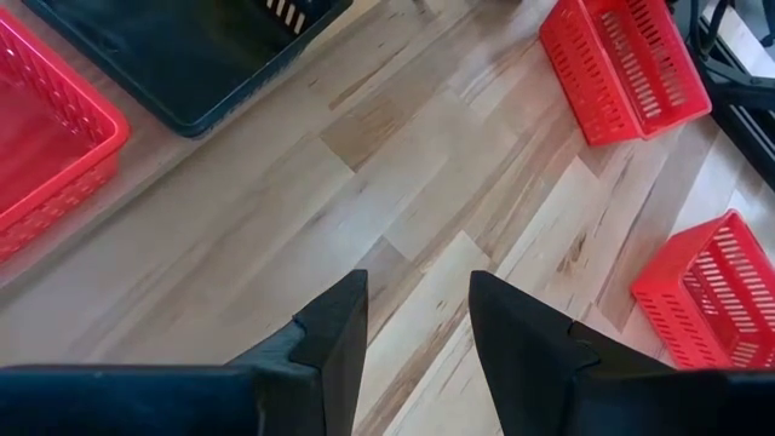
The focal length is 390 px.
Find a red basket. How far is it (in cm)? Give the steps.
Position in the image: (658, 98)
Edges: (563, 89), (680, 35)
Size in pixels = √((680 − 563)² + (89 − 35)²) = 129 px
Actual size ≈ 12.6 cm
Distance from the camera = focal length × actual size / size in pixels = 390 × 12.6 / 129 = 38.1 cm
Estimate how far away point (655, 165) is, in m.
0.41
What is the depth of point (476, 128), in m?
0.34
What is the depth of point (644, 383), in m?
0.04
